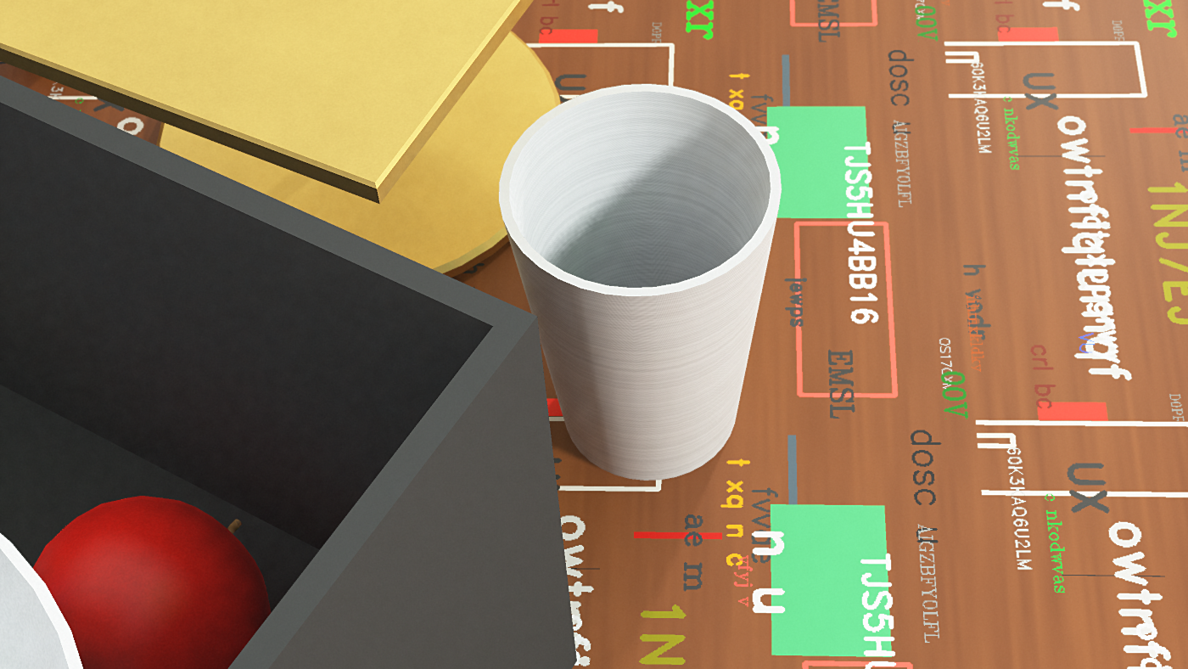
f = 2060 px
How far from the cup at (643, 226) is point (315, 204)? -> Approximately 13.8 cm.
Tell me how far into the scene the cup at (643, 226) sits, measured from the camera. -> Approximately 65.5 cm.
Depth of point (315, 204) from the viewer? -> Approximately 73.1 cm.
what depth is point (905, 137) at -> Approximately 74.7 cm.
